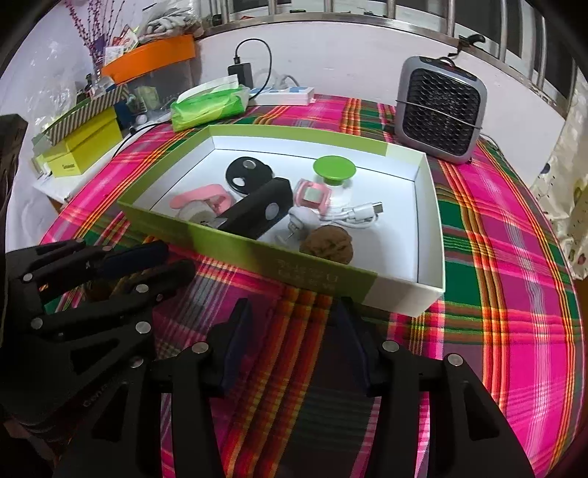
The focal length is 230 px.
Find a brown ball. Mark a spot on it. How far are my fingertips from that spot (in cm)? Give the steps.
Where the fingertips would meet: pixel (294, 309), depth ≈ 12.9 cm
Brown ball: pixel (329, 243), depth ≈ 12.4 cm
Ahead = object depth − fingertip depth = 12.4 − 12.9 = -0.5 cm
Right of the fingertips ≈ 2.0 cm
Down from the fingertips ≈ -3.8 cm
Straight-line distance = √(ahead² + right² + down²) = √((-0.5)² + 2.0² + (-3.8)²) = 4.3 cm
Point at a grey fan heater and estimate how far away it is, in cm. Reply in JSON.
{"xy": [441, 100], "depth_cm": 18.3}
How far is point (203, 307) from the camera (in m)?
0.130
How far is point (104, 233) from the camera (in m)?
0.177
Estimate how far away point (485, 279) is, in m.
0.129
